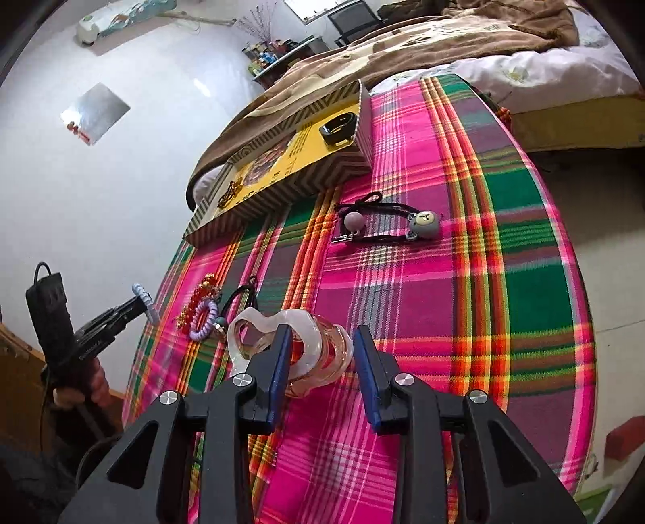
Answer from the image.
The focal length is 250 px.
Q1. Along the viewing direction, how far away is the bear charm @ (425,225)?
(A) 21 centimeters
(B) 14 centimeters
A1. (B)

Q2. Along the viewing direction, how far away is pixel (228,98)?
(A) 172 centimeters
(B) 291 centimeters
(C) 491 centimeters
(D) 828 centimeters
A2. (A)

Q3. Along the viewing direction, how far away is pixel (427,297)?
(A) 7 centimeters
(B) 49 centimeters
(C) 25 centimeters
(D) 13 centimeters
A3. (D)

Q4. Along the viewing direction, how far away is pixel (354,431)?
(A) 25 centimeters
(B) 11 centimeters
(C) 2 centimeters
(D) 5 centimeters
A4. (B)

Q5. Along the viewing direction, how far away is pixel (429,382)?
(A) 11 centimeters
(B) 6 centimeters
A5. (A)

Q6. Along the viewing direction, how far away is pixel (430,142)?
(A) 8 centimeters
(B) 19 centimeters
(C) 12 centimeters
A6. (B)

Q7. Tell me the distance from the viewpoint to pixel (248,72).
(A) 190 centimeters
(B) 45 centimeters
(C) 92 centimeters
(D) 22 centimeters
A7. (A)

